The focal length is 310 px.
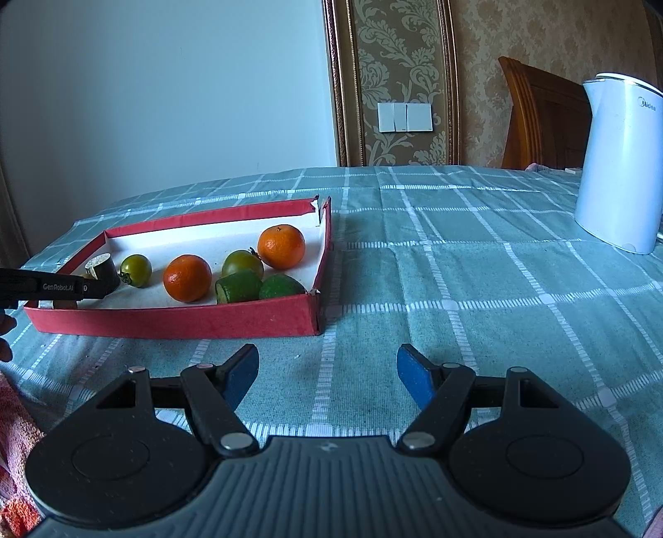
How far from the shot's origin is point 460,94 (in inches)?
32.16

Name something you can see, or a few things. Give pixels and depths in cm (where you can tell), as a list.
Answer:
- green checked cloth [456,269]: 26.6 cm
- white electric kettle [617,165]
- red box [174,316]: 19.4 cm

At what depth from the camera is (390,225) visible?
1.165 ft

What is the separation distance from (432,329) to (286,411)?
11.1 cm

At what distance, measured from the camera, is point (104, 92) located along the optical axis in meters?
0.652

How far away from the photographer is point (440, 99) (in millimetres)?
798

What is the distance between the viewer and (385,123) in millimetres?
809

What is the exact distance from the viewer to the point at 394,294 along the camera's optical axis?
0.789 ft

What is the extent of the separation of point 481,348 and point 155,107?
3.263 feet

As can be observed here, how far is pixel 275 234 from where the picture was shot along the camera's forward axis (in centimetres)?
27.3

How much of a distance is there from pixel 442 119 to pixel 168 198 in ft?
2.641

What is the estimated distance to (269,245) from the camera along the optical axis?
0.272m

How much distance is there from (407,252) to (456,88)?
80.9 centimetres

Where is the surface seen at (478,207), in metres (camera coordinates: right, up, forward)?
(0.212, 0.097, 0.394)

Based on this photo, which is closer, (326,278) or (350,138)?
(326,278)

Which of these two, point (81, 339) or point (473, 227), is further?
point (473, 227)

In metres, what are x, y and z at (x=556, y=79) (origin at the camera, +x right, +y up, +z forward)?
(0.927, 0.799, 0.806)

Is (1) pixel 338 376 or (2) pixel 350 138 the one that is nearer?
(1) pixel 338 376
